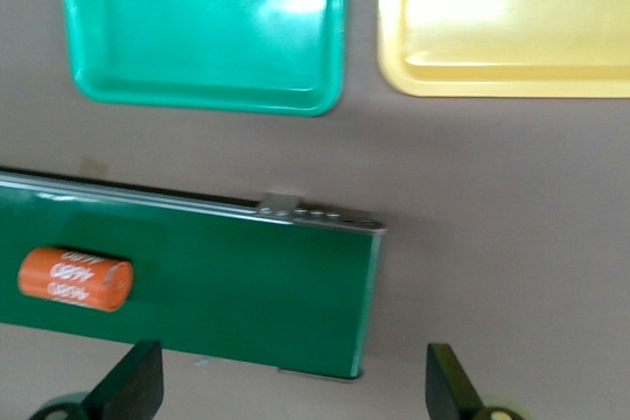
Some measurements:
the yellow tray seen at column 520, row 1 lateral position vs fingertips:
Right by 178 millimetres.
end effector to the yellow tray seen at column 520, row 1 axial:
244 millimetres.
the green tray seen at column 210, row 7 forward offset from the gripper tips along the tool axis:
273 millimetres.
TCP correction for the green tray seen at column 210, row 7:
Left by 94 millimetres / up by 196 millimetres.
wrist cam up-down from the tool axis to the yellow tray seen at column 520, row 1:
Up by 194 millimetres.
